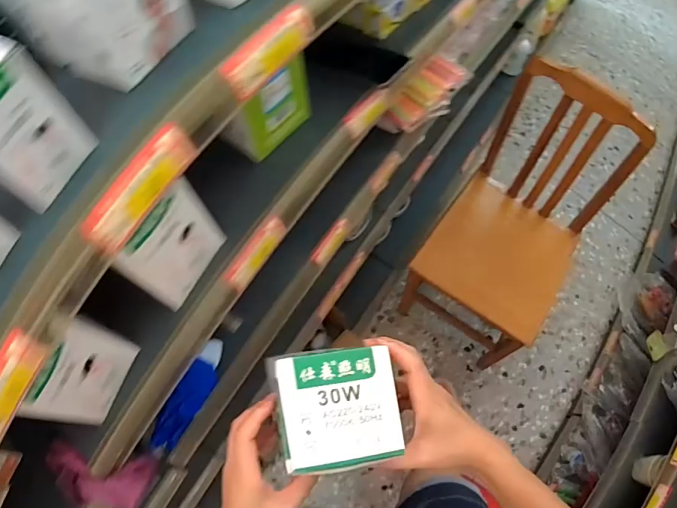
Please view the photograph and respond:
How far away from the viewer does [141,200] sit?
0.308m

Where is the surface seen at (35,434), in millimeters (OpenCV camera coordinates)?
(-412, 224, 485)

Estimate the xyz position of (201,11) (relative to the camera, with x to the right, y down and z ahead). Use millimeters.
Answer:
(-122, -226, 366)

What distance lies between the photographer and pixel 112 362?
453 millimetres

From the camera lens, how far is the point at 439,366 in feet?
4.815

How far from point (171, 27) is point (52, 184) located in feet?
0.520

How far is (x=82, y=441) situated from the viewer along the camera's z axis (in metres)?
0.474

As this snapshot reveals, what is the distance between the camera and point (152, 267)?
426 millimetres

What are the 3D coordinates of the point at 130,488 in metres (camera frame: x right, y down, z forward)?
(-0.260, 0.278, 0.468)

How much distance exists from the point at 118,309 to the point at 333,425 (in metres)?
0.303

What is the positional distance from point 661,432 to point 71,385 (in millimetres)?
1298

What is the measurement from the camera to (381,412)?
1.247 ft

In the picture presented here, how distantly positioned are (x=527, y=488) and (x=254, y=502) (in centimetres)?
25.7

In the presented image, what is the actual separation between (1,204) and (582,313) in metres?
1.657

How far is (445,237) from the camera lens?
1.147m

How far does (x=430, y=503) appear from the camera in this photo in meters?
0.622

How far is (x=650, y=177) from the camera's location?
1746 millimetres
